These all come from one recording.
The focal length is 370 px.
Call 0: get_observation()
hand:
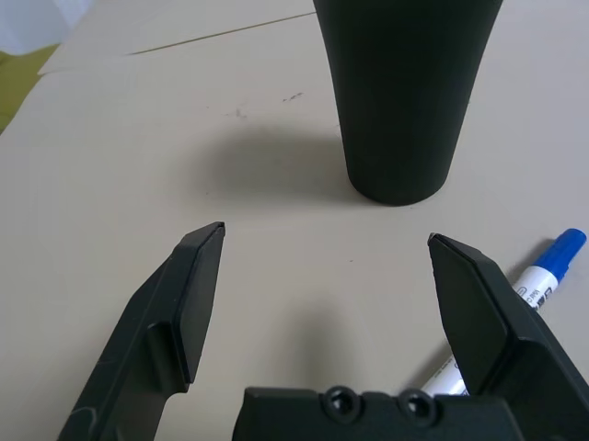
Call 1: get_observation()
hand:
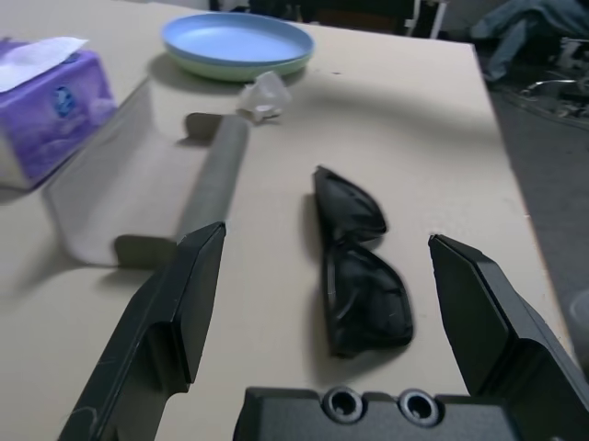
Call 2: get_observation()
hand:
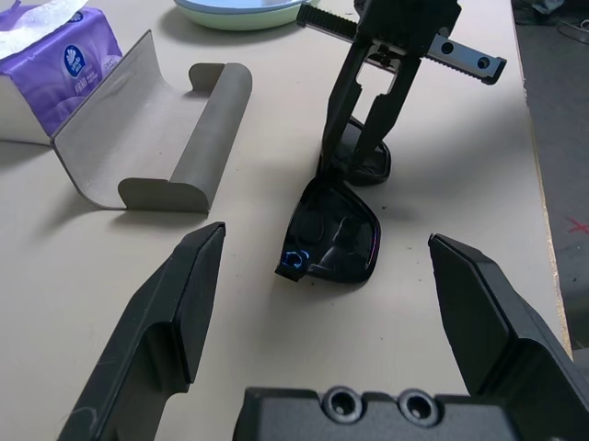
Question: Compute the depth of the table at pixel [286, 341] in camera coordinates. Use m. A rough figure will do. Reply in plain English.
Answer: The table at pixel [286, 341] has a depth from the camera of 0.18 m.

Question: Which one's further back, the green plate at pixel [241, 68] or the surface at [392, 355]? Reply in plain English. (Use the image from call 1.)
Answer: Of the green plate at pixel [241, 68] and the surface at [392, 355], the more distant from the viewpoint is the green plate at pixel [241, 68].

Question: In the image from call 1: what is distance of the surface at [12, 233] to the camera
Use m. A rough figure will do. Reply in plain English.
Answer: The camera sees the surface at [12, 233] at a depth of 0.24 m.

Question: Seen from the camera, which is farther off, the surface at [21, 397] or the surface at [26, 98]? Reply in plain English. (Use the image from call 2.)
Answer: Between the surface at [21, 397] and the surface at [26, 98], the object deeper in the scene is the surface at [26, 98].

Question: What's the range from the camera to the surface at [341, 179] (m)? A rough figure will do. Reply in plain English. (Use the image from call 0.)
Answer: From where the picture was taken, the surface at [341, 179] is about 0.25 m away.

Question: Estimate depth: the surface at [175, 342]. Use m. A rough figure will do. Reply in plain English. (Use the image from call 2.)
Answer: The camera sees the surface at [175, 342] at a depth of 0.08 m.

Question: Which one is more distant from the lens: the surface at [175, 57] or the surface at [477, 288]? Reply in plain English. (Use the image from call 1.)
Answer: Of the surface at [175, 57] and the surface at [477, 288], the one sitting further away is the surface at [175, 57].

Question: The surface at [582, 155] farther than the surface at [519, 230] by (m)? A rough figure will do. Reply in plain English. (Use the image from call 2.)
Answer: The depth of the surface at [582, 155] exceeds that of the surface at [519, 230] by 1.19 m.

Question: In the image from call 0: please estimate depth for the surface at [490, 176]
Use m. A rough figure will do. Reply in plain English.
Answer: Relative to the camera, the surface at [490, 176] sits at a depth of 0.23 m.

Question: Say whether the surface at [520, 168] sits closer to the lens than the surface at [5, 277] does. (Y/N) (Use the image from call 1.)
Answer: N

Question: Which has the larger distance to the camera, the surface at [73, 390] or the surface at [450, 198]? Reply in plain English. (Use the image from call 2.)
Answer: Of the surface at [73, 390] and the surface at [450, 198], the camera is farther from the surface at [450, 198].

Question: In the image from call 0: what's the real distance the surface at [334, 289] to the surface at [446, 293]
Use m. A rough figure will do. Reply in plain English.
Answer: Measured in 3D, the distance from the surface at [334, 289] to the surface at [446, 293] is 0.10 m.

